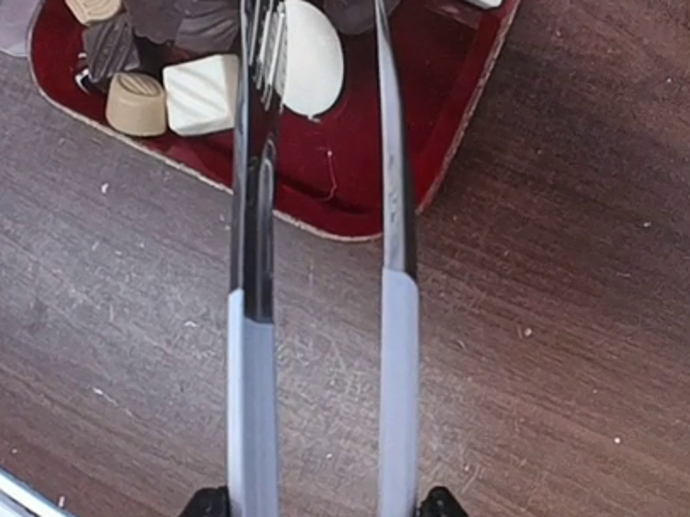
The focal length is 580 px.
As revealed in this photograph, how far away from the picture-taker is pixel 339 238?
18.7cm

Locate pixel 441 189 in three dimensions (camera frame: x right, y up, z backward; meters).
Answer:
(0.034, 0.024, -0.203)

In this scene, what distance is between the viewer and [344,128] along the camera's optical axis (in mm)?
202

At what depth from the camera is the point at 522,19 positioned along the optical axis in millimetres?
192

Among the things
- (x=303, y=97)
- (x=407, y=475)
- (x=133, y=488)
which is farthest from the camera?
(x=133, y=488)

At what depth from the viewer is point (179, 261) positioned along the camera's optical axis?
8.52 inches

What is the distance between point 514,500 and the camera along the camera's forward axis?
215 mm

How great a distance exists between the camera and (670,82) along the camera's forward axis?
0.618 feet

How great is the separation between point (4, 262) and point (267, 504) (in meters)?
0.200

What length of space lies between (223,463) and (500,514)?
4.54 inches

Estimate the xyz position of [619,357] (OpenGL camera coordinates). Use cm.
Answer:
(10.5, -4.0, -20.4)

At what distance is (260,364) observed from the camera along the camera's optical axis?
0.093 metres

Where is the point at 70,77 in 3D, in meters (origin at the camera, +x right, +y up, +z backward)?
(-0.107, 0.069, -0.200)

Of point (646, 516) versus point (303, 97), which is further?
point (646, 516)

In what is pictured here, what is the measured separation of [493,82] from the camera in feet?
0.644

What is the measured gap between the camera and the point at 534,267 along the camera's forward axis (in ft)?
0.666

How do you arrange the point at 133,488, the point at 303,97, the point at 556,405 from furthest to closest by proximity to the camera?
the point at 133,488 → the point at 556,405 → the point at 303,97

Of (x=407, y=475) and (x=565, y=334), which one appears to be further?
(x=565, y=334)

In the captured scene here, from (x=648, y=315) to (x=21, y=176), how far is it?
0.262 metres

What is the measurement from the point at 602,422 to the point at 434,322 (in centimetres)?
8.1

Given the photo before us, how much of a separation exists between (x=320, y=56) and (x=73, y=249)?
128mm

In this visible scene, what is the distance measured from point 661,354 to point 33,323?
26.2 centimetres

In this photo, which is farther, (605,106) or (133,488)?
(133,488)
